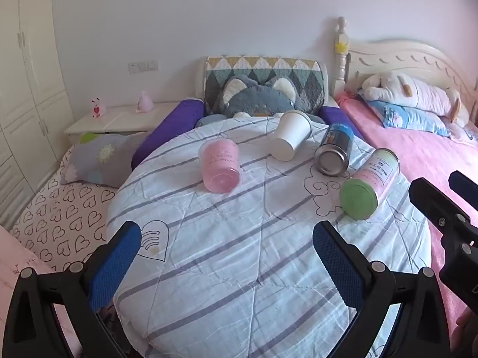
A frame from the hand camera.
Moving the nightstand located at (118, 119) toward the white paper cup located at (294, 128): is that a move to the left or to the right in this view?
right
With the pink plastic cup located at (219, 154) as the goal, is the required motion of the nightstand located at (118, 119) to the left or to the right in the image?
right
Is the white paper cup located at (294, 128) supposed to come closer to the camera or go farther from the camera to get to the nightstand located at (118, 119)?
farther
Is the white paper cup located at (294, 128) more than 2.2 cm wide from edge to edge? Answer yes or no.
Yes.
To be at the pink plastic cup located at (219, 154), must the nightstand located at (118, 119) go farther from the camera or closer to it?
closer
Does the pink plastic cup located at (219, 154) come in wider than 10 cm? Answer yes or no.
No.
